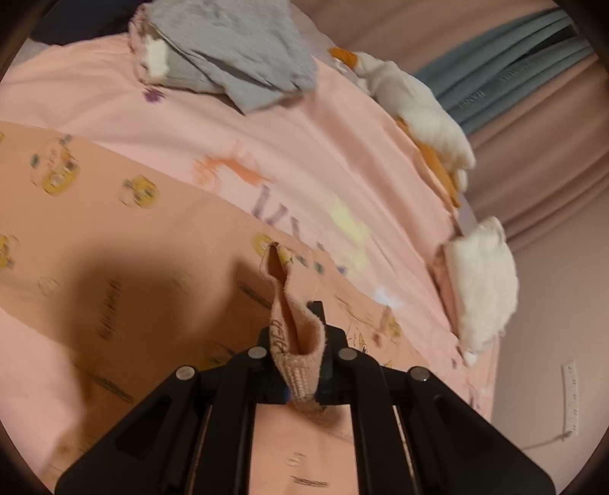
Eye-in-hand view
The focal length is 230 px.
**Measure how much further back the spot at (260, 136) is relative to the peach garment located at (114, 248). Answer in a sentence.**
Relative to the peach garment located at (114, 248), the spot at (260, 136) is further back by 13.7 centimeters.

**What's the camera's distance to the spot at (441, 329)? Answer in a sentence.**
The distance between the lens and the spot at (441, 329) is 34.7 centimeters.

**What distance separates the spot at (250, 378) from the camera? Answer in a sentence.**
The spot at (250, 378) appears at a camera distance of 6.6 centimeters.

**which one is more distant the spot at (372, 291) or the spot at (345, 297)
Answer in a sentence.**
For the spot at (372, 291) versus the spot at (345, 297), the deeper object is the spot at (372, 291).

